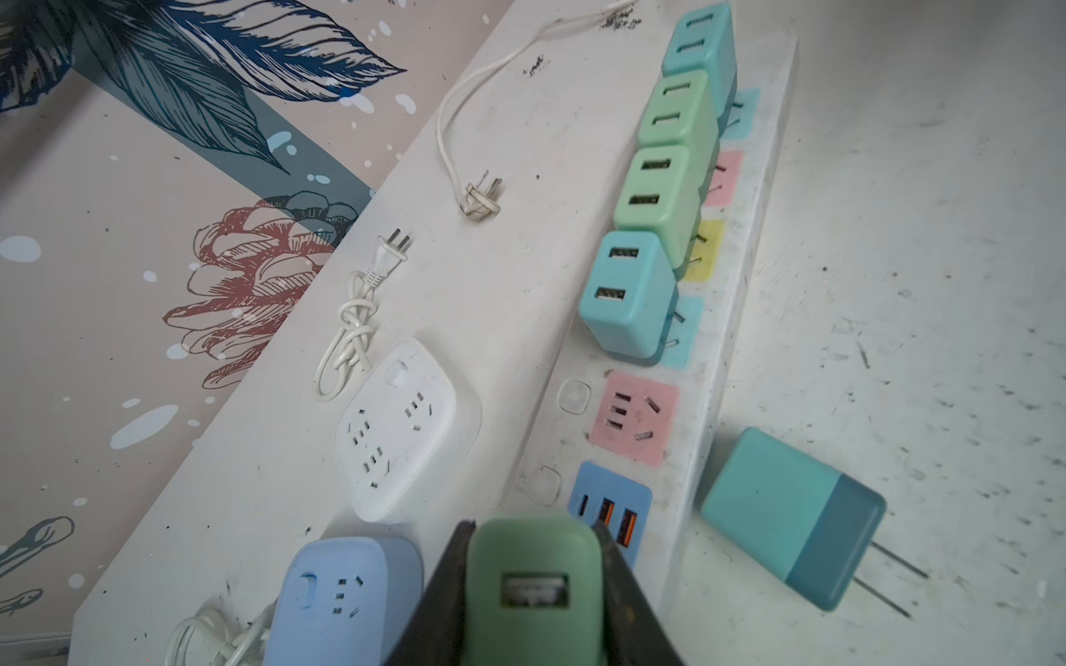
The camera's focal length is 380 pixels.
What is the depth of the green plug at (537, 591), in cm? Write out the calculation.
Physical span ~ 2.5 cm
Endpoints: (466, 591), (602, 591)
Span in the image = 602 - 466 = 136 px
Distance from the camera = focal length * physical span / span in the image = 380 * 2.5 / 136 = 7.0 cm
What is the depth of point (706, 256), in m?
0.184
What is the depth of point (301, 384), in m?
0.383
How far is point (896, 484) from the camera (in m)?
0.141
